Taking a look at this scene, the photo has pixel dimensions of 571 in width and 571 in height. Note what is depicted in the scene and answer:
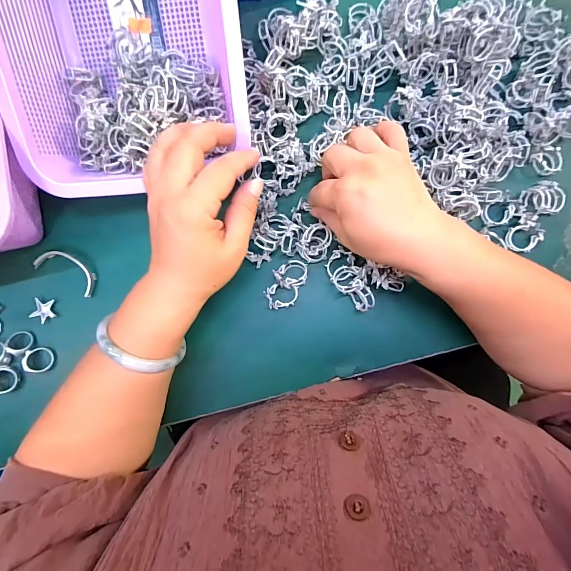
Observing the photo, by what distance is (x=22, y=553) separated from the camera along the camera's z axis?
0.608ft

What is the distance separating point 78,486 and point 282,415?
5.70 inches

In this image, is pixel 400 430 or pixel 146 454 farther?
pixel 146 454

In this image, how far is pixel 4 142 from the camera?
10.07 inches

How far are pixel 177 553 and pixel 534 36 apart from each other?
19.80 inches

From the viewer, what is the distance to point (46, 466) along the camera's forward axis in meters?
0.23

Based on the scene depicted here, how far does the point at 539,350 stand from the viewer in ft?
0.79

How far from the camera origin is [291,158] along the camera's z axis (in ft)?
0.98

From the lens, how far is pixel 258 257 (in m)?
0.30

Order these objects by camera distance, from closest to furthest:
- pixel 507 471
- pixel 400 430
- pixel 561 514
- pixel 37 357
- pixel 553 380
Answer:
pixel 561 514 < pixel 507 471 < pixel 400 430 < pixel 553 380 < pixel 37 357

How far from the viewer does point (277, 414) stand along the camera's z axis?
0.795ft

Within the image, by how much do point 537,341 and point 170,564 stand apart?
0.27 metres

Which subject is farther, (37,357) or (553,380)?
(37,357)

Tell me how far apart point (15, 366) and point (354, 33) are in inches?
18.11

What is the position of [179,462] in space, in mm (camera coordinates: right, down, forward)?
(-79, 132, 243)

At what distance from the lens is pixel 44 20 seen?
0.920ft

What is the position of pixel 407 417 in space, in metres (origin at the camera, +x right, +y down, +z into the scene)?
(0.083, 0.090, 0.222)

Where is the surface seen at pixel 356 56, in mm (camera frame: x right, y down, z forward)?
(67, -217, 308)

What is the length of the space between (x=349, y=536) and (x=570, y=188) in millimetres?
358

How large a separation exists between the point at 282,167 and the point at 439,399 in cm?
23.3

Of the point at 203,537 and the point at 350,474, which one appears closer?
the point at 203,537

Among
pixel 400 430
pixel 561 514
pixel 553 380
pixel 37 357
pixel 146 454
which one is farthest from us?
pixel 37 357

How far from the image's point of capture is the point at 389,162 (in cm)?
24.3
